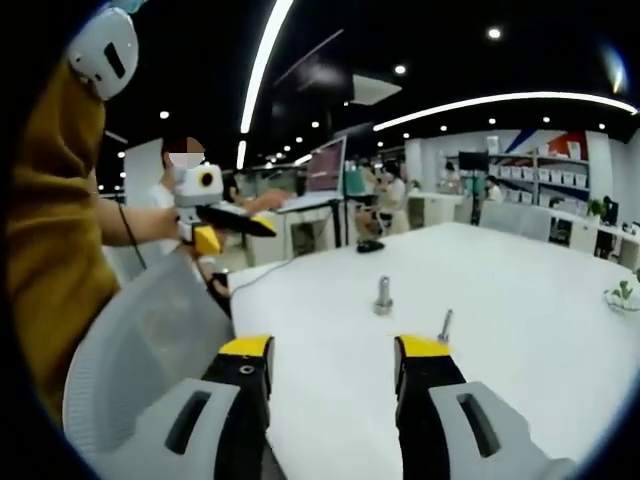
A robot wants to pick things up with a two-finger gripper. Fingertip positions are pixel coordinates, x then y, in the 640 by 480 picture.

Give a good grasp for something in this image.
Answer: [[374, 292], [394, 293]]

